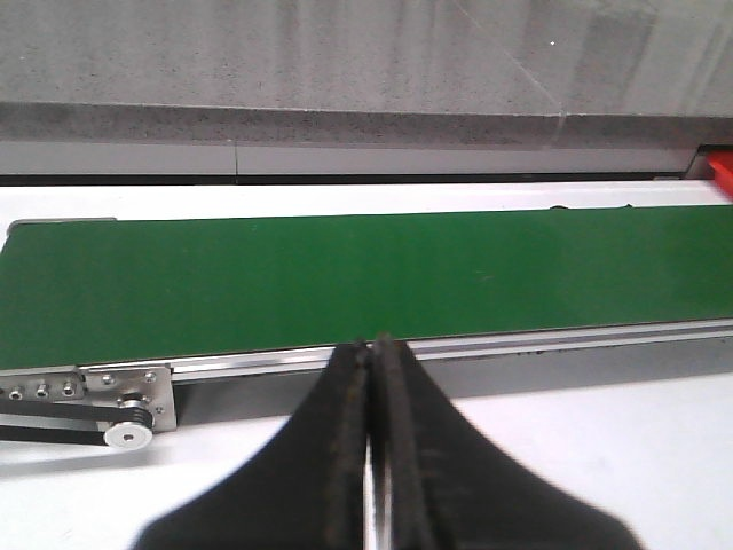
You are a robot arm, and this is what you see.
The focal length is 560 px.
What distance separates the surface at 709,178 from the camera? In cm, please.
It's about 76.5 cm away.
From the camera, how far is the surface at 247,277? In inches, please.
About 16.7 in from the camera.
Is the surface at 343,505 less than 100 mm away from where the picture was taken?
yes
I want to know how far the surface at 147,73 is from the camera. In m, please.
0.631 m.
